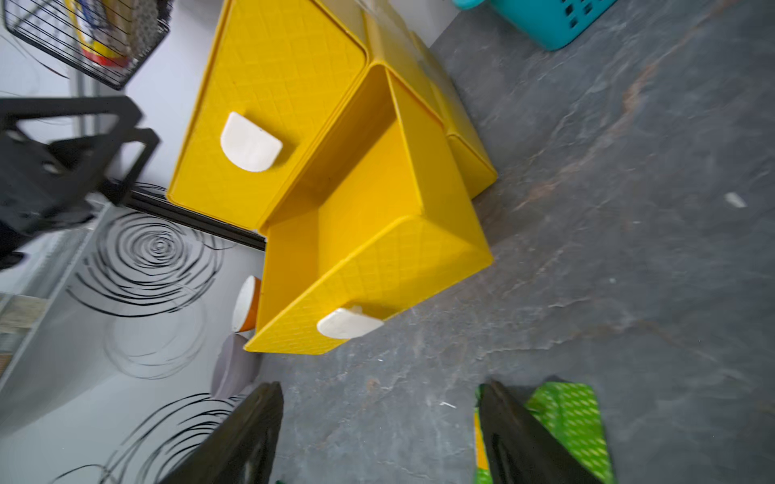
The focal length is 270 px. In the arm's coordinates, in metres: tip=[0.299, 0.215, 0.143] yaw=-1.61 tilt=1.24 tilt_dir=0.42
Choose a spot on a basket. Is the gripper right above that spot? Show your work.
Basket: pixel (103, 36)
Going straight down, the gripper lands at: (545, 405)
Offset right in the image ≈ -0.188 m
Offset up in the image ≈ 0.293 m
Image right, in the arm's axes = (cos(yaw), sin(yaw)) = (cos(-1.61), sin(-1.61)) = (-0.039, -0.999)
Image up, in the arm's axes = (-sin(yaw), cos(yaw)) = (0.999, -0.039)
Move = offset right × image right + offset up × image up = -0.188 × (-0.039, -0.999) + 0.293 × (0.999, -0.039) = (0.300, 0.176) m
New position = tip + move = (0.299, 0.215) + (0.300, 0.176) = (0.599, 0.391) m
Distance to move = √(0.300² + 0.176²) = 0.348 m
Lined up (within 0.02 m)? 0.348 ≥ 0.02, so no
